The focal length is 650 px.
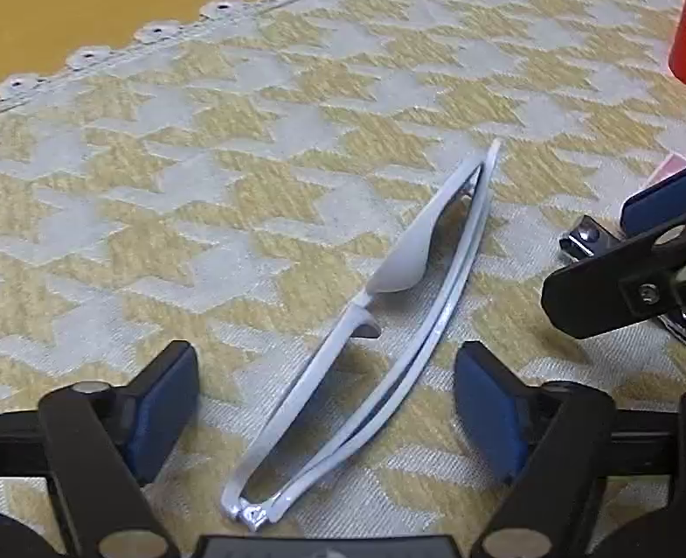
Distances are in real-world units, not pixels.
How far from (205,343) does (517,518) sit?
126 mm

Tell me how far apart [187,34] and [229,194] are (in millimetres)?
111

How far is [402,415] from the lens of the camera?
16.7 cm

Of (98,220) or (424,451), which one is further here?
(98,220)

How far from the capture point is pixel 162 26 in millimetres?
288

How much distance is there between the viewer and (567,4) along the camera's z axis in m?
0.302

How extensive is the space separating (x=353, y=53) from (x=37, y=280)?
0.161 m

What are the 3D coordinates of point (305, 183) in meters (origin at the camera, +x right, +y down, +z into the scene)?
(-0.013, -0.032, 0.221)

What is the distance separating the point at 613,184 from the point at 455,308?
83mm

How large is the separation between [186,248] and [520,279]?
104 mm

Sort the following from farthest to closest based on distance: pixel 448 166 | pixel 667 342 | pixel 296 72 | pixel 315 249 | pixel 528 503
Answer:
pixel 296 72 > pixel 448 166 > pixel 315 249 > pixel 667 342 > pixel 528 503

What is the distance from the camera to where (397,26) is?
286 mm

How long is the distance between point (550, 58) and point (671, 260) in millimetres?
188

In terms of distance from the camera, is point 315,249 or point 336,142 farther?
point 336,142

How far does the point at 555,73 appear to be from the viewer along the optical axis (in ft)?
0.860

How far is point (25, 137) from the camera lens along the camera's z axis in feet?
0.784

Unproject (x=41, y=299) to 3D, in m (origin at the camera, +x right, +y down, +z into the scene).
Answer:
(-0.094, 0.008, 0.190)

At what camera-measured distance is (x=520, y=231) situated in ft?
0.675

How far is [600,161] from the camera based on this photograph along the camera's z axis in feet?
0.745

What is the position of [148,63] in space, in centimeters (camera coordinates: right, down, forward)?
(-8.6, -9.4, 26.9)

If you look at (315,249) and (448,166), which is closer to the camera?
(315,249)

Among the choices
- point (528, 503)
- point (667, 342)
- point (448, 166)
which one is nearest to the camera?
point (528, 503)

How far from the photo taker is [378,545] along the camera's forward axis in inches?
2.54
